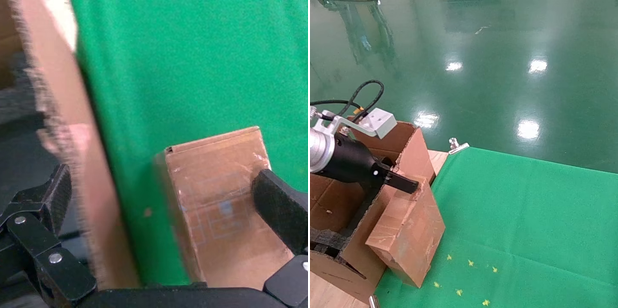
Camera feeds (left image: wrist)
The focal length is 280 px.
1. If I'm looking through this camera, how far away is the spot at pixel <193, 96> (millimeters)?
243
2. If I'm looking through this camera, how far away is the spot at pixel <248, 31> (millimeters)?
243
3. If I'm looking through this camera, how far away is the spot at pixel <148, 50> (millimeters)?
245
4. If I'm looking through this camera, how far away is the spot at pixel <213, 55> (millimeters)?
243
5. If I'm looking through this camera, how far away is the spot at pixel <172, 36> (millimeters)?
245
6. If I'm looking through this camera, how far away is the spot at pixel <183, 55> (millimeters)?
244
